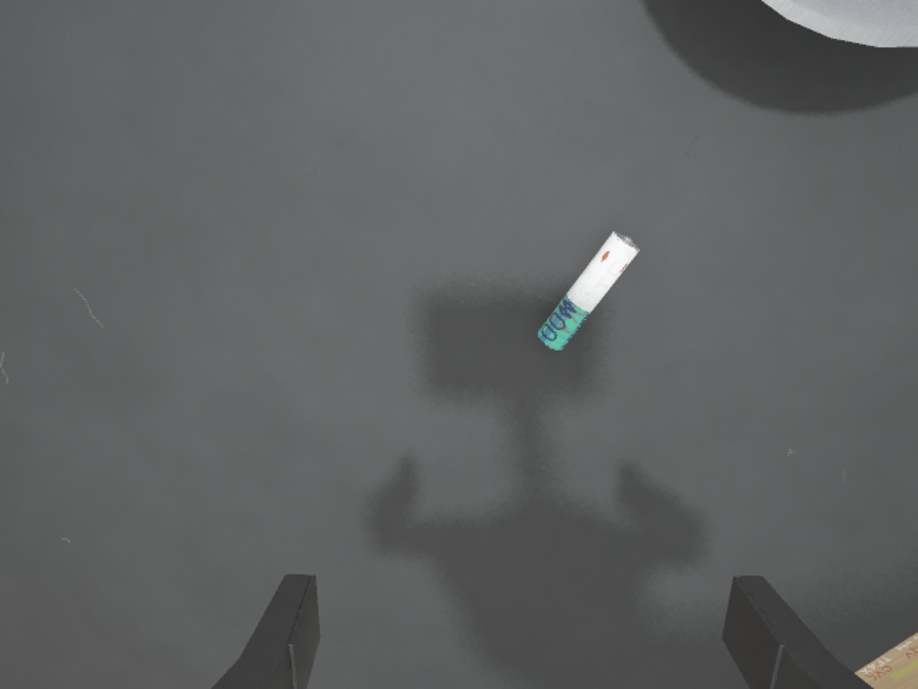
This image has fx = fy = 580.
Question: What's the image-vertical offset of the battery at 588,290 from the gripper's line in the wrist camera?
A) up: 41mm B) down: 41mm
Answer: A) up: 41mm

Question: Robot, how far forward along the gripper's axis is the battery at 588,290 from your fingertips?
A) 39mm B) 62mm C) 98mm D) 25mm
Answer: C) 98mm

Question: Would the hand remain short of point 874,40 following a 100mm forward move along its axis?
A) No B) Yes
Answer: A) No

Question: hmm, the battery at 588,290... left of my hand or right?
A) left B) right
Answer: B) right

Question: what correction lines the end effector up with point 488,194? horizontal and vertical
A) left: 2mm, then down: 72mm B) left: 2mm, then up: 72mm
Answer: B) left: 2mm, then up: 72mm

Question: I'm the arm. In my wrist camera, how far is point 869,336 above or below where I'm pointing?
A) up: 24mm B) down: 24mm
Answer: A) up: 24mm

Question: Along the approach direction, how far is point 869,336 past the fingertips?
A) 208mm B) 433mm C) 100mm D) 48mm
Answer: C) 100mm

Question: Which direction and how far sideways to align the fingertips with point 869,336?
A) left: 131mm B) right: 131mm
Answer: B) right: 131mm

